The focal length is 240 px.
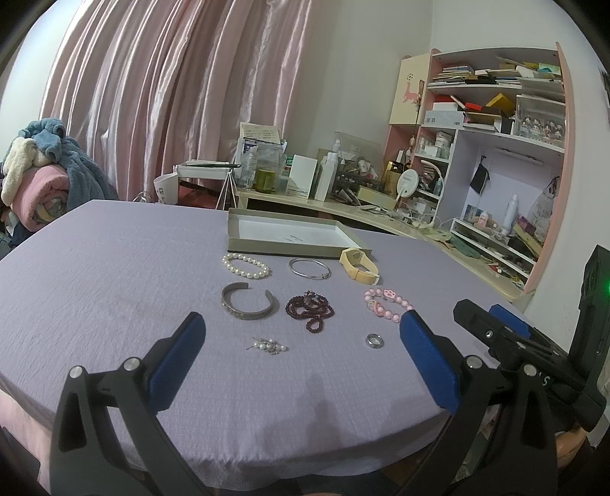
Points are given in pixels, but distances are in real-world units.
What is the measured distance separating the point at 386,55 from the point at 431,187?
1005 millimetres

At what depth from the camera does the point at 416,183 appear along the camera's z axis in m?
1.119

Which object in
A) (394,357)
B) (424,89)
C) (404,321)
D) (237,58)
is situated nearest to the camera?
(404,321)

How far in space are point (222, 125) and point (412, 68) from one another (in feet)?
4.149

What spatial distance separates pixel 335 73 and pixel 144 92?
3.614ft

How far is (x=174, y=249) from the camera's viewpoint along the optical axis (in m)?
0.362

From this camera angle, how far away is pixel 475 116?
0.775m

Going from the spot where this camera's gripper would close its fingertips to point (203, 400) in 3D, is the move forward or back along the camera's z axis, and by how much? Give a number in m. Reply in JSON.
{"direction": "forward", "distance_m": 0.020}

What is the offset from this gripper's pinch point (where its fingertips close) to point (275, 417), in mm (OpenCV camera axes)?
(-24, 102, 23)

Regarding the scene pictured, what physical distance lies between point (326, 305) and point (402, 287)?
190 millimetres

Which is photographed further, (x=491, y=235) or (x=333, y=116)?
(x=333, y=116)

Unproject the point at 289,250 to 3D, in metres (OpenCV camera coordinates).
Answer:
(-0.027, 0.001, 0.431)

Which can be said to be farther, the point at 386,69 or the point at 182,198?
the point at 386,69

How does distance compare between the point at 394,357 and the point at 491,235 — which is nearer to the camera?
the point at 394,357

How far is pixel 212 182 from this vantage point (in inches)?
42.07

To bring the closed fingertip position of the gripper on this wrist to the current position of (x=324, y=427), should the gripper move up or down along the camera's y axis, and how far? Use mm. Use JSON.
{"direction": "down", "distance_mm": 112}

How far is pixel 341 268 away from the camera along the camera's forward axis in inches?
17.25

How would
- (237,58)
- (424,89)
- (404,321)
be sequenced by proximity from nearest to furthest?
(404,321) → (237,58) → (424,89)

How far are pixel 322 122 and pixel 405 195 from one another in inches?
25.42

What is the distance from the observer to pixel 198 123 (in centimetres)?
100.2

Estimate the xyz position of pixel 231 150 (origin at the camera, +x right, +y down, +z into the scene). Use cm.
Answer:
(-39.0, -53.6, 114.3)

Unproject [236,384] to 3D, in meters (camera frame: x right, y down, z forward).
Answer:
(-0.060, 0.119, 0.176)

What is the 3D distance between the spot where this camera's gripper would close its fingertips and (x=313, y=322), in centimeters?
16.0

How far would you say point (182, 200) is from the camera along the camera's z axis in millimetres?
816

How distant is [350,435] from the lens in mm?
147

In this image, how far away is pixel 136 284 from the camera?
253 millimetres

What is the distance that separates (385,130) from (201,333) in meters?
1.637
